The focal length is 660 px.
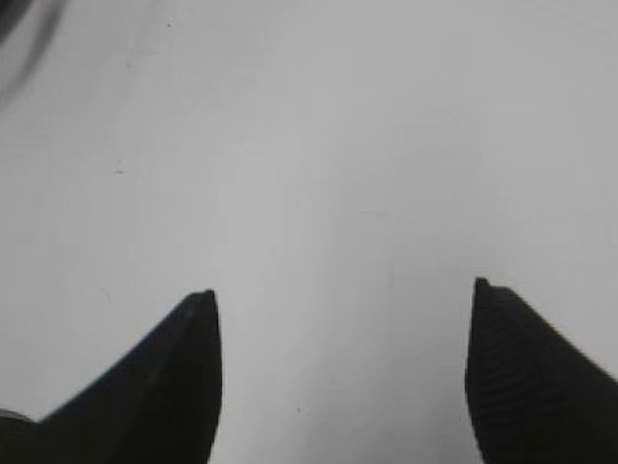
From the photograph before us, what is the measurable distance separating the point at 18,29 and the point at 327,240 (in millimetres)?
277

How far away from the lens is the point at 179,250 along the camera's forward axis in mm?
385

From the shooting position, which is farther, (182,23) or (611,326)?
(182,23)

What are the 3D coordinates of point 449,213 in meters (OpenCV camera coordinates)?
(0.084, -0.011, 0.393)

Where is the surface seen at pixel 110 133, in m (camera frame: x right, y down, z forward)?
(-0.125, -0.063, 0.430)

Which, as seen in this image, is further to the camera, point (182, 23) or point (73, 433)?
point (182, 23)

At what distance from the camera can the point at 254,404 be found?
339 mm

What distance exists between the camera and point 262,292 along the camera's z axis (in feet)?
1.22

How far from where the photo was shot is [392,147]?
421 mm

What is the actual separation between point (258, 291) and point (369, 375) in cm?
7.6

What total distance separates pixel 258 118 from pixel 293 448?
0.688ft

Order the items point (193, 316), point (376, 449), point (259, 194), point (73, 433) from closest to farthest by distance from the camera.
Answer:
point (73, 433) < point (193, 316) < point (376, 449) < point (259, 194)

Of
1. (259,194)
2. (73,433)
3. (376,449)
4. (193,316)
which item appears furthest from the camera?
(259,194)

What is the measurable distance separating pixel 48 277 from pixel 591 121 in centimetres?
34.6

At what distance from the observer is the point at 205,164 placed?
416 mm

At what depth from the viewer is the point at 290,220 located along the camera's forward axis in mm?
394

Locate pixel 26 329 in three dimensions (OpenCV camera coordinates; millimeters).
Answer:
(-146, 50, 362)

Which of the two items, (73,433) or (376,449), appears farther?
(376,449)

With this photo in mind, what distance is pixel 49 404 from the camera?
1.119ft

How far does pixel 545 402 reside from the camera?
83 mm

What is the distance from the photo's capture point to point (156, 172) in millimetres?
413
